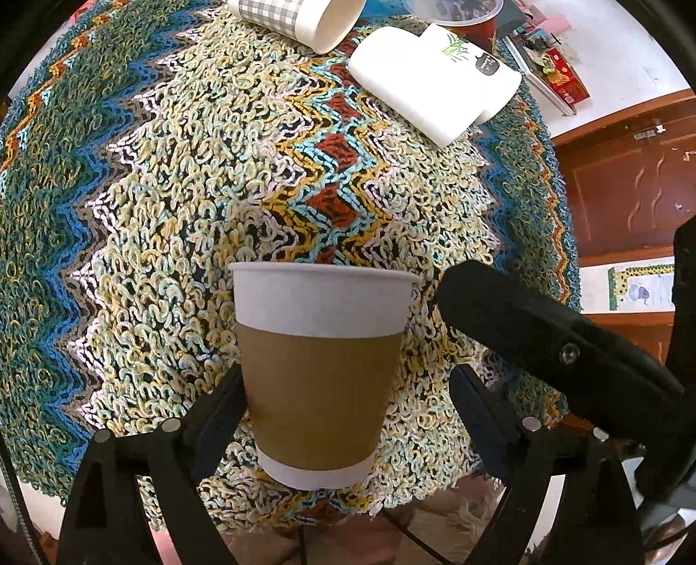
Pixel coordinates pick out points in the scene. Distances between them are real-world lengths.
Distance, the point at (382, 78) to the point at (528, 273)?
8.2 in or so.
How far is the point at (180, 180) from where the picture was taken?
It's about 4.8 in away.
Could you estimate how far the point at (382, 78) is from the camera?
5.6 in from the camera.
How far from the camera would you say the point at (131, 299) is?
It's roughly 4.2 in from the lens.
